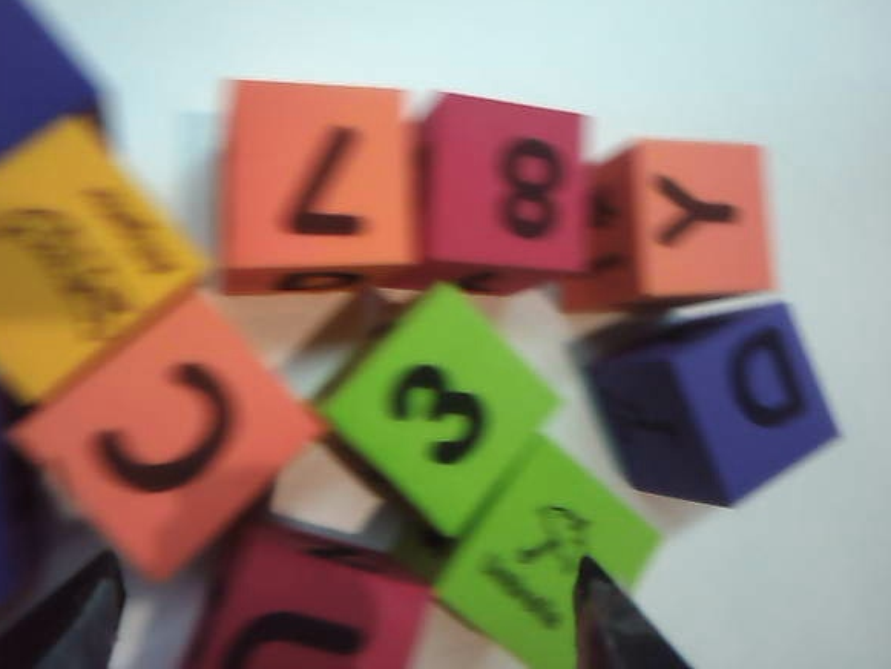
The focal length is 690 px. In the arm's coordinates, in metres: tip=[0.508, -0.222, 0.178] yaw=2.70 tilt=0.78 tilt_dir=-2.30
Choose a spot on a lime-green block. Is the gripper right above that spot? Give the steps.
Lime-green block: pixel (442, 404)
Spot straight below the gripper: (277, 525)
Offset right in the image ≈ 0.040 m
Offset up in the image ≈ 0.032 m
Image right, in the arm's axes = (cos(yaw), sin(yaw)) = (cos(2.70), sin(2.70)) = (-0.904, 0.427)
Image up, in the arm's axes = (-sin(yaw), cos(yaw)) = (-0.427, -0.904)
Move = offset right × image right + offset up × image up = 0.040 × (-0.904, 0.427) + 0.032 × (-0.427, -0.904) = (-0.050, -0.012) m
New position = tip + move = (0.508, -0.222) + (-0.050, -0.012) = (0.458, -0.234) m
Distance to move = √((-0.050)² + (-0.012)²) = 0.051 m
Lined up (within 0.02 m)? 0.051 ≥ 0.02, so no
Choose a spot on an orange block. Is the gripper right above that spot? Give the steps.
Orange block: pixel (166, 439)
Spot straight below the gripper: (277, 525)
Offset right in the image ≈ -0.030 m
Offset up in the image ≈ 0.020 m
Image right, in the arm's axes = (cos(yaw), sin(yaw)) = (cos(2.70), sin(2.70)) = (-0.904, 0.427)
Image up, in the arm's axes = (-sin(yaw), cos(yaw)) = (-0.427, -0.904)
Move = offset right × image right + offset up × image up = -0.030 × (-0.904, 0.427) + 0.020 × (-0.427, -0.904) = (0.019, -0.031) m
New position = tip + move = (0.508, -0.222) + (0.019, -0.031) = (0.527, -0.253) m
Distance to move = √(0.019² + (-0.031)²) = 0.036 m
Lined up (within 0.02 m)? 0.036 ≥ 0.02, so no
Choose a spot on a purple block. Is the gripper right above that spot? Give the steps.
Purple block: pixel (712, 404)
Spot straight below the gripper: (277, 525)
Offset right in the image ≈ 0.128 m
Offset up in the image ≈ 0.037 m
Image right, in the arm's axes = (cos(yaw), sin(yaw)) = (cos(2.70), sin(2.70)) = (-0.904, 0.427)
Image up, in the arm's axes = (-sin(yaw), cos(yaw)) = (-0.427, -0.904)
Move = offset right × image right + offset up × image up = 0.128 × (-0.904, 0.427) + 0.037 × (-0.427, -0.904) = (-0.132, 0.021) m
New position = tip + move = (0.508, -0.222) + (-0.132, 0.021) = (0.376, -0.201) m
Distance to move = √((-0.132)² + 0.021²) = 0.134 m
Lined up (within 0.02 m)? 0.134 ≥ 0.02, so no
